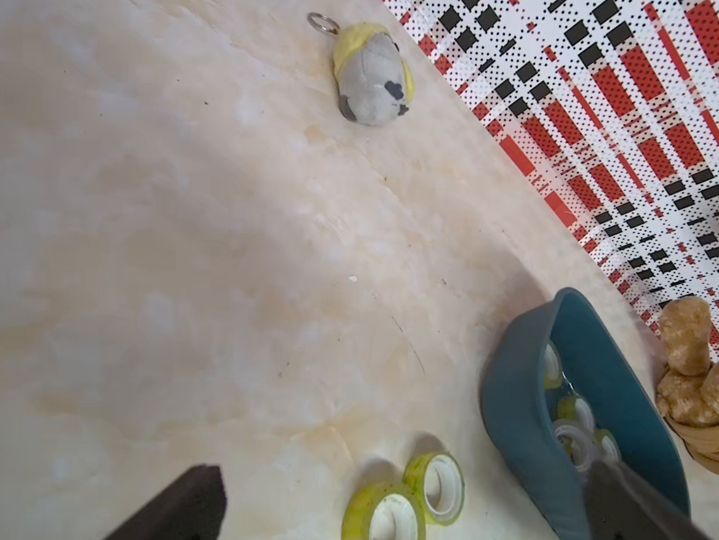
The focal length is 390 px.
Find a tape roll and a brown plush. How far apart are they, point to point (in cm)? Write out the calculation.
Tape roll: pixel (383, 520), depth ≈ 23.5 cm
Brown plush: pixel (707, 398), depth ≈ 54.0 cm
Offset in the image plane ≈ 43.1 cm
Depth offset = 54.0 − 23.5 = 30.5 cm
Straight-line distance = √(offset in the image plane² + depth offset²) = √(43.1² + 30.5²) = 52.8 cm
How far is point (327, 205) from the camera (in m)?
0.290
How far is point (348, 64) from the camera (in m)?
0.311
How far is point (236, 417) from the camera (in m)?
0.200
